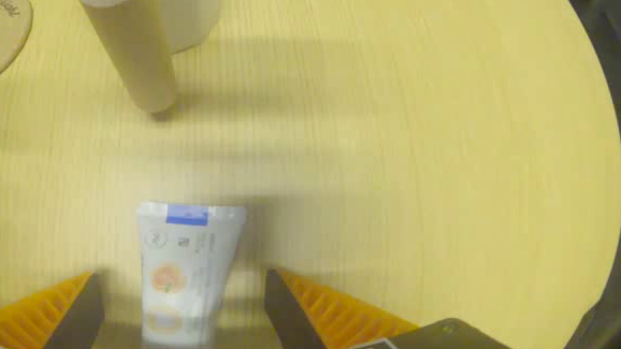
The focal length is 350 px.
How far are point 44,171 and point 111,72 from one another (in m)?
0.07

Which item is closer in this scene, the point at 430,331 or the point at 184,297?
the point at 430,331

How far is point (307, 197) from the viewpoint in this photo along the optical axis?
167 millimetres

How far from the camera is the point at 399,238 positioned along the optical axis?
0.18 m

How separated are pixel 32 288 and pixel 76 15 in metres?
0.18

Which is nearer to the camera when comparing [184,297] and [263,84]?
[184,297]

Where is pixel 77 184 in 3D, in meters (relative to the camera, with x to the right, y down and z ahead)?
(-0.108, 0.009, 0.136)

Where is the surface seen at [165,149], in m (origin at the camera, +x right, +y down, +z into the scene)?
(-0.068, -0.013, 0.151)

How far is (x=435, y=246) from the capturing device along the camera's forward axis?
18.4cm

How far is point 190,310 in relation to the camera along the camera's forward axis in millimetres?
127

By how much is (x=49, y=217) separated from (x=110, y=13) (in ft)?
0.41

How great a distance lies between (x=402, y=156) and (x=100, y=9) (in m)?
0.16

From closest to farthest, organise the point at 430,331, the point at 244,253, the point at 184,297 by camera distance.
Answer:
1. the point at 430,331
2. the point at 184,297
3. the point at 244,253

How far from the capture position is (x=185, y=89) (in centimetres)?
15.7

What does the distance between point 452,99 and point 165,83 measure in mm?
171

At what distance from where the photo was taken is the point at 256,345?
151mm

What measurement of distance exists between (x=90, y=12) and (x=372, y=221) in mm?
158

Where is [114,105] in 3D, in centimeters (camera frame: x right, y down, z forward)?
(-9.6, -3.8, 14.6)

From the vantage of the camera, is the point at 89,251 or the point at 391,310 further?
the point at 391,310

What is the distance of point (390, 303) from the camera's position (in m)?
0.17

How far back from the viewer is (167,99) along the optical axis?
5.12 inches

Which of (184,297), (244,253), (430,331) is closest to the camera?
(430,331)

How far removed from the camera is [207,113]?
0.16 meters
